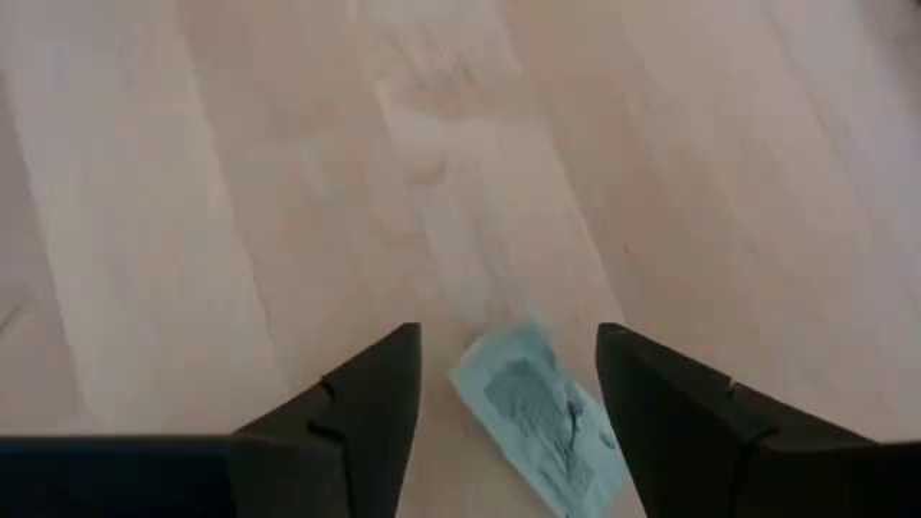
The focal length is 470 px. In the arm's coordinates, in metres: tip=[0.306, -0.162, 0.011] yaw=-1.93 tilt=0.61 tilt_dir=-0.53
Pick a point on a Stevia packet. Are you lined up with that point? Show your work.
Stevia packet: pixel (536, 416)
Where the gripper would land if lowered straight down: (492, 346)
Gap right in the image ~ 0.011 m
Gap up in the image ~ -0.019 m
Image right, in the arm's axes = (cos(yaw), sin(yaw)) = (cos(-1.93), sin(-1.93)) = (-0.352, -0.936)
Image up, in the arm's axes = (-sin(yaw), cos(yaw)) = (0.936, -0.352)
Move = gap right * image right + gap up * image up = 0.011 * (-0.352, -0.936) + (-0.019) * (0.936, -0.352) = (-0.022, -0.004) m
New position = tip + move = (0.306, -0.162) + (-0.022, -0.004) = (0.284, -0.166) m
Distance to move = sqrt((-0.022)**2 + (-0.004)**2) = 0.022 m
Lined up (within 0.02 m)? 0.022 >= 0.02, so no
